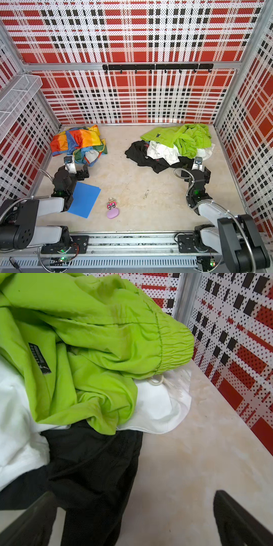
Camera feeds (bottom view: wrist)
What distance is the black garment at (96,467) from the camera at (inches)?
7.1 inches from the camera.

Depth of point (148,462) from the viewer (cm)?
22.7 centimetres.

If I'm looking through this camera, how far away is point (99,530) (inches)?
Depth: 6.3 inches.

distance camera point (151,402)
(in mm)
245 millimetres, roughly.

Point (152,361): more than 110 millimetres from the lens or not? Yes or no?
yes

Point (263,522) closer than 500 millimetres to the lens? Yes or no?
yes

